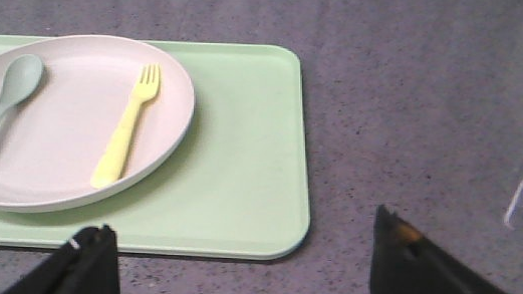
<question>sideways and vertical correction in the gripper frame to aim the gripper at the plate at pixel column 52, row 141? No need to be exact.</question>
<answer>left: 16 cm, then down: 10 cm</answer>
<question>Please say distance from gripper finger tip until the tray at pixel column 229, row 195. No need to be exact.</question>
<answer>27 cm</answer>
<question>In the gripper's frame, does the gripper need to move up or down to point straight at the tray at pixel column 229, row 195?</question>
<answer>down</answer>
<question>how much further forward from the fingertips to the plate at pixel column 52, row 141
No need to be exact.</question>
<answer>30 cm</answer>
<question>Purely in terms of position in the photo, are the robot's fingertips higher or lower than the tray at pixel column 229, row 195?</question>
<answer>lower</answer>
